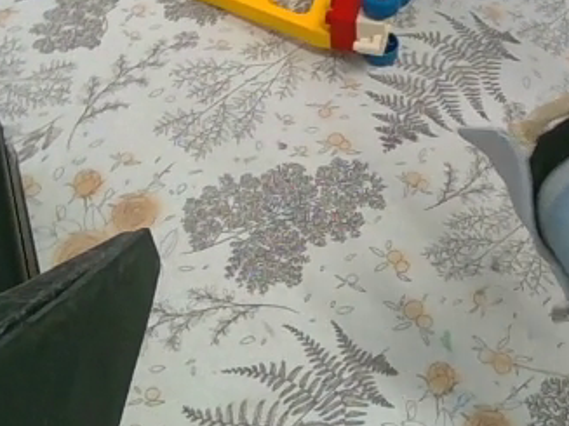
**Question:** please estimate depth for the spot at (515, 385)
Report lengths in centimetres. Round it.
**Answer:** 43

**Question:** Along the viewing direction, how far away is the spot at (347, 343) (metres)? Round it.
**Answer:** 0.44

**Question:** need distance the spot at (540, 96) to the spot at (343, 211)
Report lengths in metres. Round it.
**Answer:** 0.18

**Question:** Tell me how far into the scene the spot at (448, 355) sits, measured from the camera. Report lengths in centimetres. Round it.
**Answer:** 44

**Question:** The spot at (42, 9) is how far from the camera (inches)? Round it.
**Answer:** 23

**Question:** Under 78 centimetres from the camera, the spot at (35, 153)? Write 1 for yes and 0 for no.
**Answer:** 1

